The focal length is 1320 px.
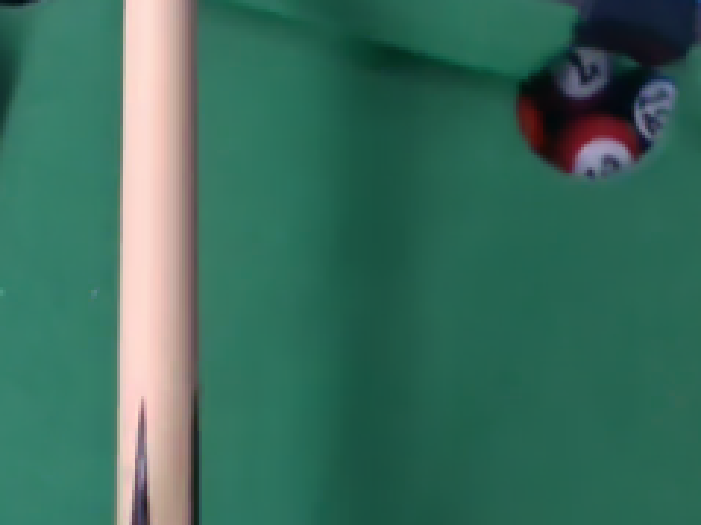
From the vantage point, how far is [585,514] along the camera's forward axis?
0.338 metres

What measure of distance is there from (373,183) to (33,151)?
8.4 centimetres

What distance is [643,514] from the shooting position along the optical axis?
13.34 inches

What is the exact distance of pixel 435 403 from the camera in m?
0.332

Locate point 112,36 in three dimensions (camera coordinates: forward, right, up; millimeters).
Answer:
(315, -57, 55)

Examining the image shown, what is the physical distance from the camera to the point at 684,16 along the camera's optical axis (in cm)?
30.6

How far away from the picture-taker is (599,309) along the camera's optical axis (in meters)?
0.332

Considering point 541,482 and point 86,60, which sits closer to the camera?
point 86,60

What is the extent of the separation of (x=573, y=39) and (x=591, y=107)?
46 millimetres

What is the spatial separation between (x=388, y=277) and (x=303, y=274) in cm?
2.1

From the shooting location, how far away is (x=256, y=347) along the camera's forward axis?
32.7cm

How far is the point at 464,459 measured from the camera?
1.097 ft

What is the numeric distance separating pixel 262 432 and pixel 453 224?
6.9cm

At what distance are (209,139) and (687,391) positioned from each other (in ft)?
0.429

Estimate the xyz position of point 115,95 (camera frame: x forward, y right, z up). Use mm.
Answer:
(317, -57, 41)

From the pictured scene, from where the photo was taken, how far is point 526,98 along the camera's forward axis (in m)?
0.349

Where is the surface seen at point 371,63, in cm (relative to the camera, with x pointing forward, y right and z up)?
(32.1, 0.5, 4.8)

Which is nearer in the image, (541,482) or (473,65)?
(473,65)

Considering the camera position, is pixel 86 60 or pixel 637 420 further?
pixel 637 420

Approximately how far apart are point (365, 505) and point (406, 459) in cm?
1.6

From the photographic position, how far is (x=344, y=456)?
332mm
